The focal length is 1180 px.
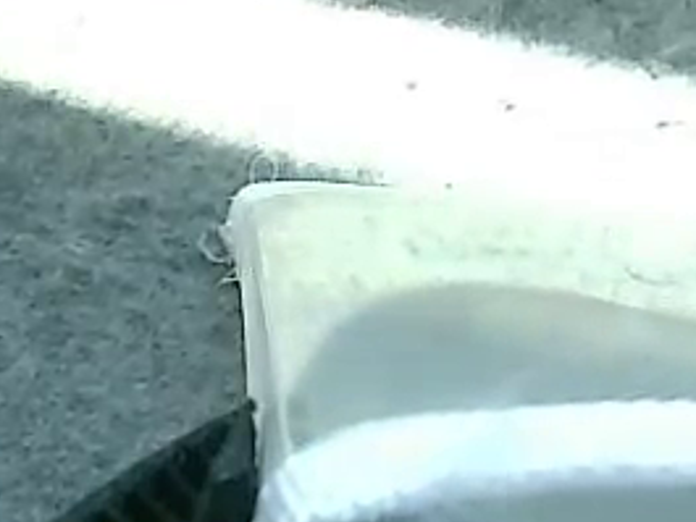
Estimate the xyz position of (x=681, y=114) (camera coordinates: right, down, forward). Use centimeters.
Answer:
(8.5, -3.8, 30.8)

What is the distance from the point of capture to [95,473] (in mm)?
277

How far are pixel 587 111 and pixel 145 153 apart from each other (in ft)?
0.371

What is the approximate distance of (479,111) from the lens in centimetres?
30.5

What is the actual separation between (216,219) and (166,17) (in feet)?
0.183

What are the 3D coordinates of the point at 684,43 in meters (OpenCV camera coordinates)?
(0.087, -0.057, 0.313)

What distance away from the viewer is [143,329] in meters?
0.287

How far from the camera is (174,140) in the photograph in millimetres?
298

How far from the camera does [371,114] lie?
303 millimetres

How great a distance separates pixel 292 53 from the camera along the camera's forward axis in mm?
306

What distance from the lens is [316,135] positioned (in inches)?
11.85

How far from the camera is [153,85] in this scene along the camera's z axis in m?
0.301

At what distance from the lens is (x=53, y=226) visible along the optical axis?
291 millimetres

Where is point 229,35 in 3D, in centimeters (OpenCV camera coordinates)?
(-3.1, -5.8, 30.6)
